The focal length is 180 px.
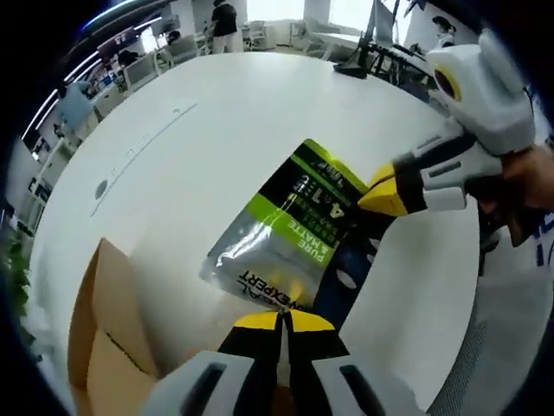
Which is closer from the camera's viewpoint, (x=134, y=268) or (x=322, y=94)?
(x=134, y=268)

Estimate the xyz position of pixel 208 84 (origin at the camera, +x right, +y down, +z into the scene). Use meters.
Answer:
(-0.189, -0.344, 0.316)

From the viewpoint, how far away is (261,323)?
86 millimetres

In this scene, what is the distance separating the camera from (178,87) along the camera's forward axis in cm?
33.0

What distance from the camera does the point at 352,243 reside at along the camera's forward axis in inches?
6.04

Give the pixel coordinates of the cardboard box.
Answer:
(104, 338)

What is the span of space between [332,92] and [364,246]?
0.32m

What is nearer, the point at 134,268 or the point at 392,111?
the point at 134,268

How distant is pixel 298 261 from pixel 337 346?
0.248 ft

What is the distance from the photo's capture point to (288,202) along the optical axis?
140 millimetres

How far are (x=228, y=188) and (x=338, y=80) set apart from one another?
1.271 feet

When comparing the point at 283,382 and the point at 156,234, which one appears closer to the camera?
the point at 283,382

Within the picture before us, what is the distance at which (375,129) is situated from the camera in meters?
0.24

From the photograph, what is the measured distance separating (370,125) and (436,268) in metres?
0.23

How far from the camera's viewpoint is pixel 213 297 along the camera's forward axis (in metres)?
0.14

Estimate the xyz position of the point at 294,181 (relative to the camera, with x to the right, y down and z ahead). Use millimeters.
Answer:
(7, -36, 146)

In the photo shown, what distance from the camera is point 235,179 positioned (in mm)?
190

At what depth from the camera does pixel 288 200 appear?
0.14m
